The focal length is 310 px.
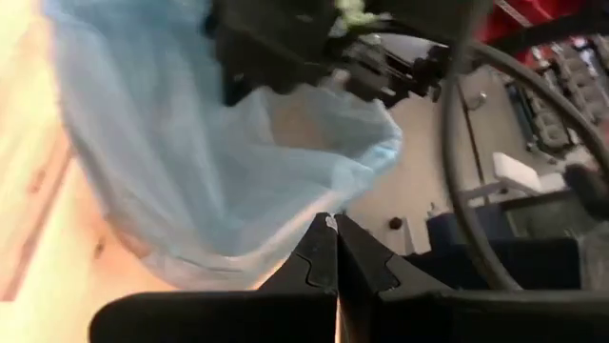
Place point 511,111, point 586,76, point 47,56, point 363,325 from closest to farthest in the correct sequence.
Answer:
1. point 363,325
2. point 47,56
3. point 586,76
4. point 511,111

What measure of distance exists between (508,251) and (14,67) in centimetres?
98.4

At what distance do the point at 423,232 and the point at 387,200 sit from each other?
28.8 centimetres

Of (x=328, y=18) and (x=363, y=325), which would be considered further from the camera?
(x=328, y=18)

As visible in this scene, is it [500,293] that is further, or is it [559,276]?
[559,276]

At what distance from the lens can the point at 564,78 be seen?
8.785 ft

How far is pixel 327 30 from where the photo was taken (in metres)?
0.145

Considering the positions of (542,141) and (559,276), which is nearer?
(559,276)

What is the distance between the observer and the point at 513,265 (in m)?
0.752

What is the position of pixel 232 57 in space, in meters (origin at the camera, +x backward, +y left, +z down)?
(-0.152, 0.037, -0.058)

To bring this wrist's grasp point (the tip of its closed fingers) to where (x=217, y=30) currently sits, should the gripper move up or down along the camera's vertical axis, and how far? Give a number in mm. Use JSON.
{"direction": "up", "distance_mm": 87}

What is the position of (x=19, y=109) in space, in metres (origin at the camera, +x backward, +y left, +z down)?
(-0.328, 0.309, -0.070)

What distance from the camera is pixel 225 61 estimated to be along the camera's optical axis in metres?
0.155

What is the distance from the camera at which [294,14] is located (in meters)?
0.141

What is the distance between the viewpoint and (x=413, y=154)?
75.70 inches

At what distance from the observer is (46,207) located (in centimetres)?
31.0

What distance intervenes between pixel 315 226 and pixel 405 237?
5.158 ft

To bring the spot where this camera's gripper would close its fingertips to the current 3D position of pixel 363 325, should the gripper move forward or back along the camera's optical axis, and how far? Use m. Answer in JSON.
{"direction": "back", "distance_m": 0.041}

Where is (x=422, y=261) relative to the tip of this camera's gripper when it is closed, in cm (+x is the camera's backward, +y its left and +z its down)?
(-77.7, -32.4, 23.3)

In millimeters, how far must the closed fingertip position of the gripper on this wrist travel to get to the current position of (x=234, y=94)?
170

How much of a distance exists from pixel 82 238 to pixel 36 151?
105mm

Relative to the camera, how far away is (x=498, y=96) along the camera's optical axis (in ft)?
9.597

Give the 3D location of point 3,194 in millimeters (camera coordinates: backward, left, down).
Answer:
(-297, 295, 20)

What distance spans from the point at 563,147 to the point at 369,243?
11.479 ft

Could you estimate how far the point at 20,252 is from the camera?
0.289 m

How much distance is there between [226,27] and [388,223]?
5.070 feet

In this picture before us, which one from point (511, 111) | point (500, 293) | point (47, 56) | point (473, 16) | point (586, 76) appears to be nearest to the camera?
point (500, 293)
